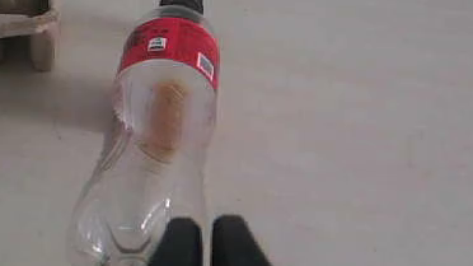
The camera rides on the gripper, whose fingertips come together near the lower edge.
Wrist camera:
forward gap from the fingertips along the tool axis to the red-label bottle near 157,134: 227 millimeters.
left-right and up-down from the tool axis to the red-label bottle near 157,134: Left 28 millimeters, down 75 millimeters.
